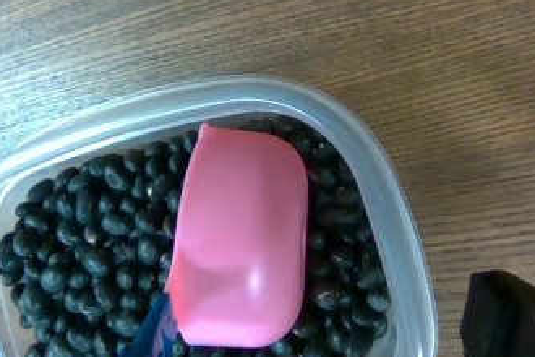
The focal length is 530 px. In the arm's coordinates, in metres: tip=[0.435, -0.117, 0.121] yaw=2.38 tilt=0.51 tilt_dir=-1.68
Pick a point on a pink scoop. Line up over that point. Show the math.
Pink scoop: at (235, 283)
Spot straight below the gripper: (303, 201)
Offset right in the picture ≈ -0.017 m
Offset up in the picture ≈ -0.022 m
Picture right, in the arm's axes = (cos(yaw), sin(yaw)) = (cos(2.38), sin(2.38)) = (-0.724, 0.690)
Picture up, in the arm's axes = (-sin(yaw), cos(yaw)) = (-0.690, -0.724)
Move = offset right × picture right + offset up × picture up = -0.017 × (-0.724, 0.690) + (-0.022) × (-0.690, -0.724) = (0.027, 0.004) m
Goal = tip + move = (0.435, -0.117) + (0.027, 0.004) = (0.462, -0.113) m
Length of the move = √(0.027² + 0.004²) = 0.027 m
Lined up before the move (within 0.02 m)? 0.027 ≥ 0.02, so no
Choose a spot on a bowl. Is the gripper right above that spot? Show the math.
Bowl: at (227, 101)
Spot straight below the gripper: (303, 201)
Offset right in the picture ≈ -0.020 m
Offset up in the picture ≈ 0.033 m
Picture right, in the arm's axes = (cos(yaw), sin(yaw)) = (cos(2.38), sin(2.38)) = (-0.724, 0.690)
Picture up, in the arm's axes = (-sin(yaw), cos(yaw)) = (-0.690, -0.724)
Move = offset right × picture right + offset up × picture up = -0.020 × (-0.724, 0.690) + 0.033 × (-0.690, -0.724) = (-0.008, -0.038) m
Goal = tip + move = (0.435, -0.117) + (-0.008, -0.038) = (0.427, -0.155) m
Length of the move = √((-0.008)² + (-0.038)²) = 0.039 m
Lined up (within 0.02 m)? 0.039 ≥ 0.02, so no
